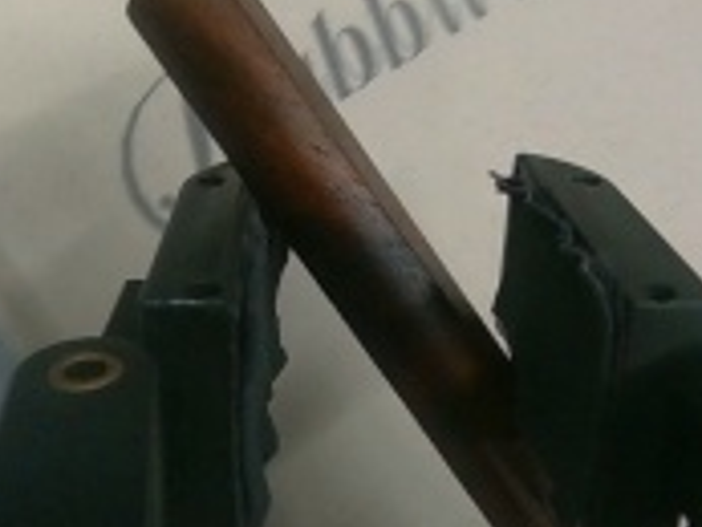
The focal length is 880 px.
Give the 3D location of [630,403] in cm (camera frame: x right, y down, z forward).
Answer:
(2.4, 1.2, 7.7)

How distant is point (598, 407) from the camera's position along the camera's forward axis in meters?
0.077

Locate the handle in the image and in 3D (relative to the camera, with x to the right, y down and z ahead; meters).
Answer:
(338, 241), at (-0.001, -0.002, 0.089)

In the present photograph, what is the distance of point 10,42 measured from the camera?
136 mm

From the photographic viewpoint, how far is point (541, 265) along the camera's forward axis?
0.089 m

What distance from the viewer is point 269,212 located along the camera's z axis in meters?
0.092

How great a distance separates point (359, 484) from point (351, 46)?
76mm

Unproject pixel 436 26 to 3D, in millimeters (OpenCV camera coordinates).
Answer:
(16, -45, 165)

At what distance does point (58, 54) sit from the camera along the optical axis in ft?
0.452

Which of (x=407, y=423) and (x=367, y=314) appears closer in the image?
(x=367, y=314)

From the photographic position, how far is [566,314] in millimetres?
83

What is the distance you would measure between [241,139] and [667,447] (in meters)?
0.049

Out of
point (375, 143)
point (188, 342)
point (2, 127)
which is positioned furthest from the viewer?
point (375, 143)

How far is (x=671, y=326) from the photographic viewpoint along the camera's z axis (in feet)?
0.244

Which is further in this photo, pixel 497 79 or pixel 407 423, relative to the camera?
pixel 497 79

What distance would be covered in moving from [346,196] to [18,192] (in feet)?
0.205

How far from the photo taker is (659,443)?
0.078 m
